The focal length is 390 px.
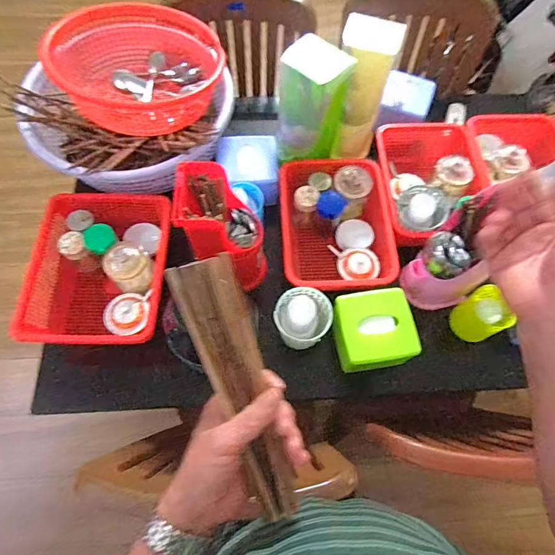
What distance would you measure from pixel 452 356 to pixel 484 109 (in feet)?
3.233

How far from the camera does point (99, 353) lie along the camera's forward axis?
0.816 metres

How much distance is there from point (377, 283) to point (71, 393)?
635mm

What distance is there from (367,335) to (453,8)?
83.5cm

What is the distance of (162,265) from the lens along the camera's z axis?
0.741 metres

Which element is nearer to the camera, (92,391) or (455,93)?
(92,391)

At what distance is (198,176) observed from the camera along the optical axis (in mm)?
624

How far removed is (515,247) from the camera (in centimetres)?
38.9

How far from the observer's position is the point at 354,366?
681 mm

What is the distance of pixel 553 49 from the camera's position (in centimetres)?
121.8

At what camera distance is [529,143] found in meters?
0.910

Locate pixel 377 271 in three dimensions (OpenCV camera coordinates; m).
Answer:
(0.203, -0.013, 0.779)

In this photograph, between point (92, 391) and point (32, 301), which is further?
point (92, 391)

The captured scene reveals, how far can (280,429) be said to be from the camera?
13.34 inches

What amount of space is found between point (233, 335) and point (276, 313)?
34.2cm

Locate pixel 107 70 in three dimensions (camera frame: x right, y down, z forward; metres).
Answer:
(-0.363, -0.444, 0.840)

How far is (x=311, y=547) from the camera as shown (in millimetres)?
310

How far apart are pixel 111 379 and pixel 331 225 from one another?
0.572 metres

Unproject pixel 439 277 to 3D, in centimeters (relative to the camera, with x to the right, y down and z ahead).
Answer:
(29.6, 0.0, 69.8)

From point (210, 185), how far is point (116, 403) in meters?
0.506

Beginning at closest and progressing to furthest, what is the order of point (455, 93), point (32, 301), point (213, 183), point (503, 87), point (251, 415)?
point (251, 415)
point (213, 183)
point (32, 301)
point (455, 93)
point (503, 87)

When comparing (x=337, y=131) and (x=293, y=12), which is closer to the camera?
(x=337, y=131)

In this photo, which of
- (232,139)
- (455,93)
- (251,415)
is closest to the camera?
(251,415)
